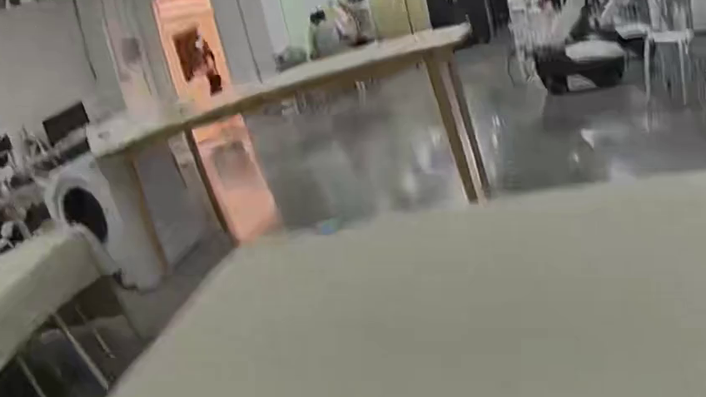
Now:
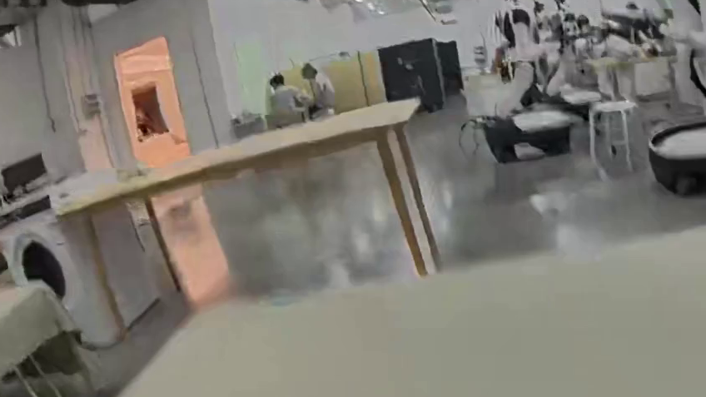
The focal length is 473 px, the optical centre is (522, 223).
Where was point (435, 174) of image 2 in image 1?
[484, 105]
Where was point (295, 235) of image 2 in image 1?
[342, 170]
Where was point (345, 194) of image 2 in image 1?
[393, 127]
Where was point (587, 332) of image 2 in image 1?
[659, 266]
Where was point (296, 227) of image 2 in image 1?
[343, 162]
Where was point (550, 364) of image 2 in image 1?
[621, 299]
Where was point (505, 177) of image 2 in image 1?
[557, 109]
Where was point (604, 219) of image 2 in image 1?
[660, 152]
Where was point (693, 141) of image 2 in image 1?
out of view
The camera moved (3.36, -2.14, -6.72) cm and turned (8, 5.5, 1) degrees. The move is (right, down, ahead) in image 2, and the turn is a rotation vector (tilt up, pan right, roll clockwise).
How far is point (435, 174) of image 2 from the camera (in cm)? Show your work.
Same point in image 1: (484, 105)
Lens distortion: small
Without the rotation = (484, 105) rotated by (-8, -5.5, -1) degrees = (438, 173)
Disparity in x = 438 - 435 = 3 px, too small to triangulate
Estimated depth ≈ 397.9 cm
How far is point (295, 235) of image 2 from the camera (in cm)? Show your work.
Same point in image 1: (342, 170)
Lens distortion: too large to triangulate
Estimated depth ≈ 314.3 cm
